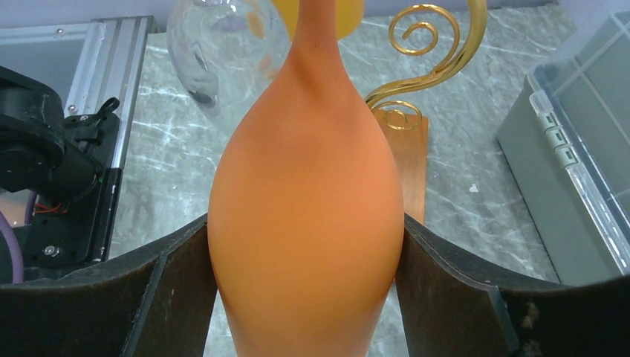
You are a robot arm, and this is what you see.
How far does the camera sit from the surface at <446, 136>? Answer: around 43.2 cm
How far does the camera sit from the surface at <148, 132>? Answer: around 43.1 cm
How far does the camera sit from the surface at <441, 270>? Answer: around 8.4 cm
